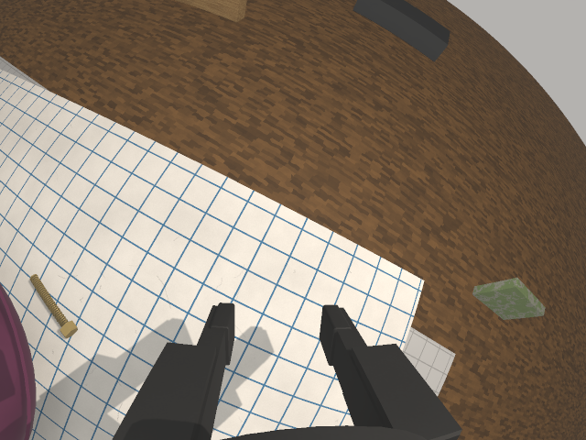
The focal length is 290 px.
### Estimate the distance between the camera and the bolt located at (x=53, y=307). Use cm.
That's 14.6cm.

### Now find how far the spot at (x=195, y=86) is from the bolt located at (x=53, y=307). Use cm.
It's about 129.7cm.

### Which is at a greater distance from the camera, the spot at (x=139, y=275) or the spot at (x=428, y=20)?
My answer is the spot at (x=428, y=20).

### camera to the spot at (x=195, y=86) distance pls
Use cm.
Its depth is about 119.9cm.

### Measure how far the spot at (x=353, y=280) and the spot at (x=428, y=20) are from each other. Use cm.
Looks like 241.9cm.

### Is it the spot at (x=55, y=333) or the spot at (x=504, y=105) that's farther from the camera?
The spot at (x=504, y=105) is the more distant one.

### distance camera the spot at (x=552, y=264)
Use cm.
Estimated at 154.1cm.

